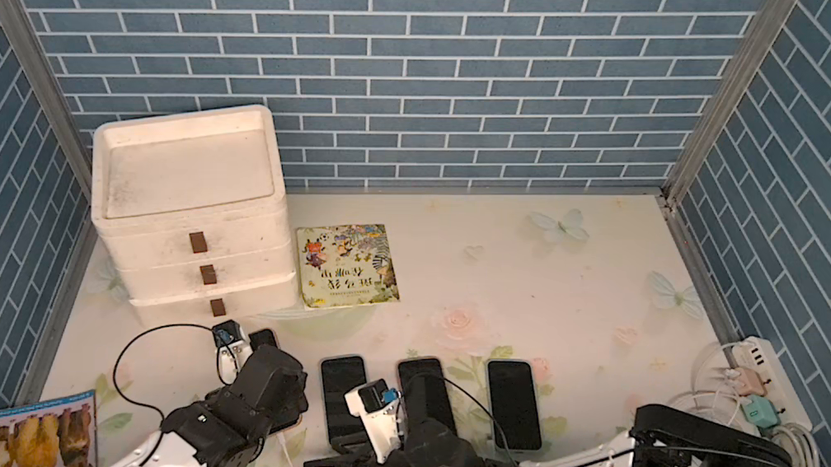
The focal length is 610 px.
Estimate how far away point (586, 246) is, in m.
1.157
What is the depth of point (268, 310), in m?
1.024
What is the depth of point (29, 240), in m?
1.035
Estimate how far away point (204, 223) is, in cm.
86.6
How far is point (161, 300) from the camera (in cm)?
96.6
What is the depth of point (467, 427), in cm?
92.2
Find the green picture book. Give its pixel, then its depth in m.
(347, 264), 1.114 m
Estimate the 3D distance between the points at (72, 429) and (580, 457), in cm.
72.7
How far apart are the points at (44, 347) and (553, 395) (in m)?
0.865
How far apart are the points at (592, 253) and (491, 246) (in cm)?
19.0
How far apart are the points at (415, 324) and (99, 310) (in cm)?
55.4
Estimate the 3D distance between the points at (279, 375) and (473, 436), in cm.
38.6
